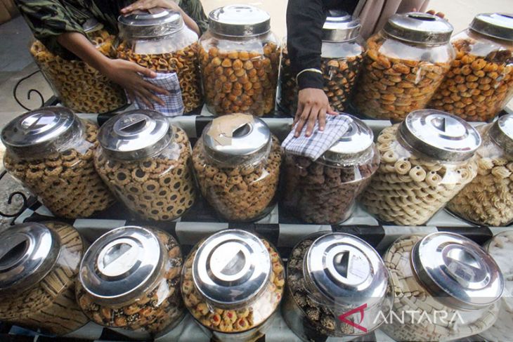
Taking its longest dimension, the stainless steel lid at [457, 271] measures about 0.178 meters.
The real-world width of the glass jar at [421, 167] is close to 0.201 meters.
